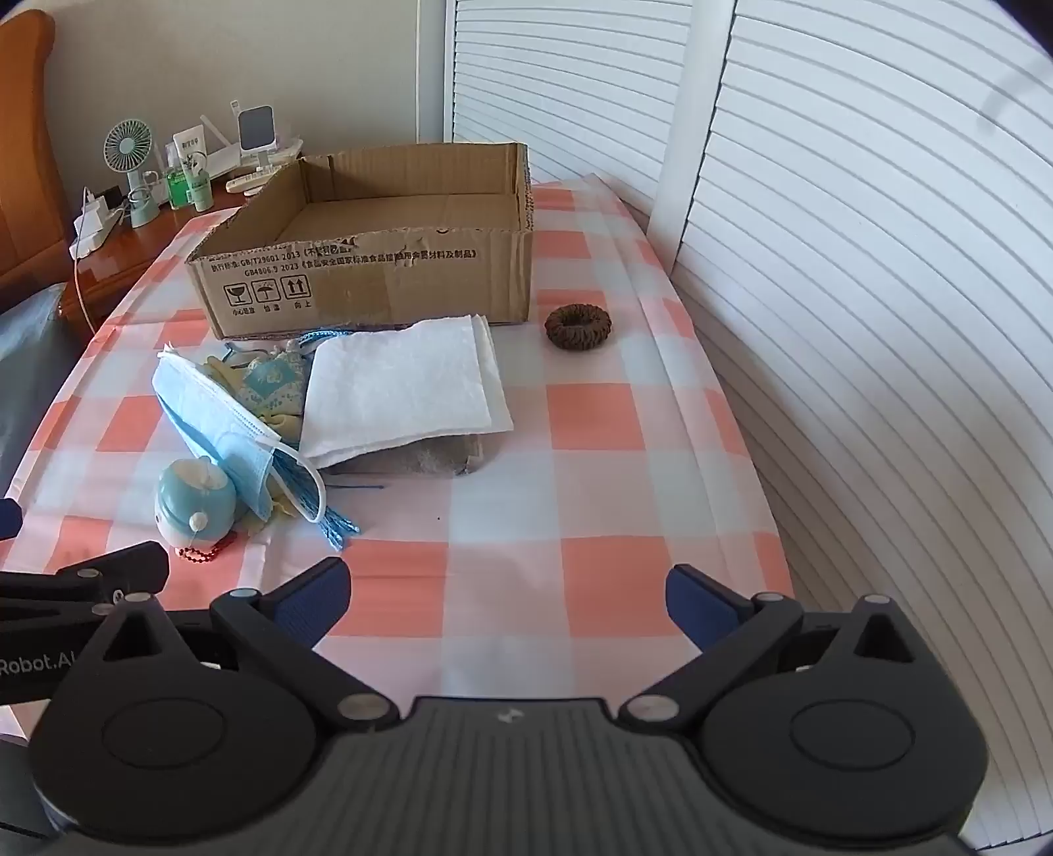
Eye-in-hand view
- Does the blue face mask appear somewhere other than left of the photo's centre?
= no
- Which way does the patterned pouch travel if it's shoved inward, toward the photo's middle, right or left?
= right
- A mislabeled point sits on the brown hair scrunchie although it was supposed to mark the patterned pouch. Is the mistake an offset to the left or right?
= right
